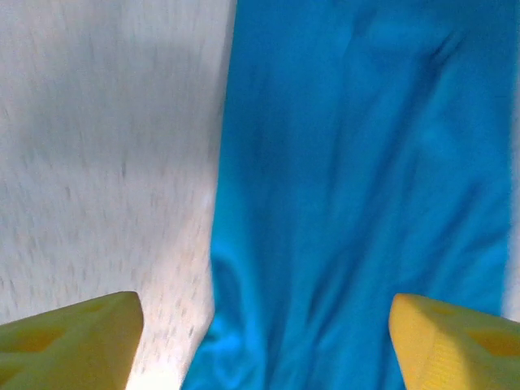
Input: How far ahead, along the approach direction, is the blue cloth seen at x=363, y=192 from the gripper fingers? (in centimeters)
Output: 15.0 centimeters
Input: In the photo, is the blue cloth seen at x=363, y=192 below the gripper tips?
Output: no
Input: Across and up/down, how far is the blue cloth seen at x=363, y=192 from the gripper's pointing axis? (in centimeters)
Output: 7.5 centimeters right and 3.6 centimeters down
